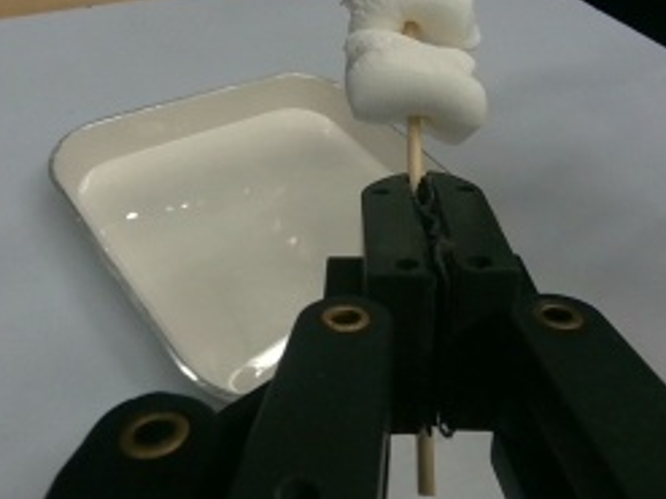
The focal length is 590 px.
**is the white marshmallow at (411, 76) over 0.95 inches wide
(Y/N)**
N

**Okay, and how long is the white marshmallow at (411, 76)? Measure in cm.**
Roughly 2.3 centimetres

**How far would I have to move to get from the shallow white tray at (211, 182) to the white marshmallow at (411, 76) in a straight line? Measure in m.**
Roughly 0.190 metres

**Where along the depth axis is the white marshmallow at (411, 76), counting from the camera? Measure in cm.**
Roughly 8.9 centimetres

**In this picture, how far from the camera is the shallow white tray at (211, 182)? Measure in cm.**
Roughly 26.3 centimetres

